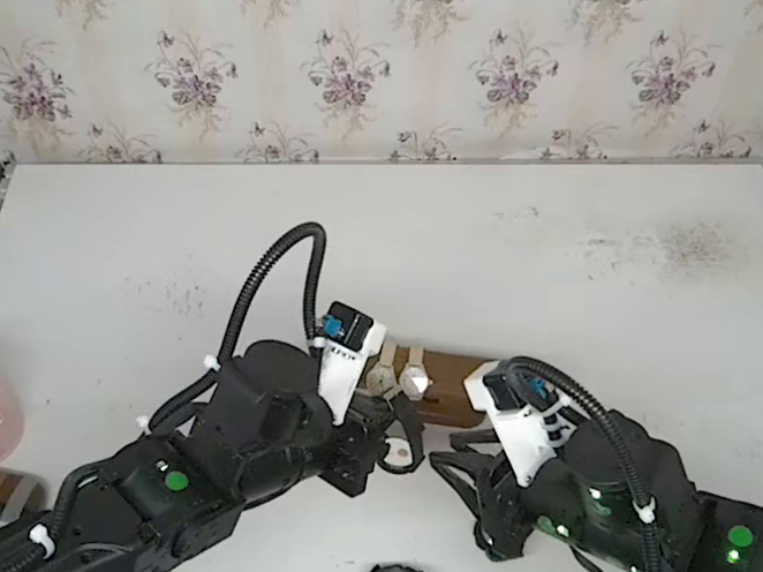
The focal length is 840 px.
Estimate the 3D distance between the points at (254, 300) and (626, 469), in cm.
26.5
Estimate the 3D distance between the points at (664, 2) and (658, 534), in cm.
74.4
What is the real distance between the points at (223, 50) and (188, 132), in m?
0.146
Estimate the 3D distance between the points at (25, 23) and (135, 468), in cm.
72.9
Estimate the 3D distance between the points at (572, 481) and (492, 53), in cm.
66.8
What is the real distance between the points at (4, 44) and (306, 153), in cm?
42.9
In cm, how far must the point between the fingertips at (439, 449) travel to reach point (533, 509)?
11.5
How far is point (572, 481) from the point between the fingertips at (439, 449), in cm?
13.5
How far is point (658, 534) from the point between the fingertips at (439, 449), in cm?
21.5
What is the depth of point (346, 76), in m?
1.157
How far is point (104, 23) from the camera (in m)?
1.080
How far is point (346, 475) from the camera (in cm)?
67.5
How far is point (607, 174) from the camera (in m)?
1.243
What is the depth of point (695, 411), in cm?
97.2
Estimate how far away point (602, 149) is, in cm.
125.4
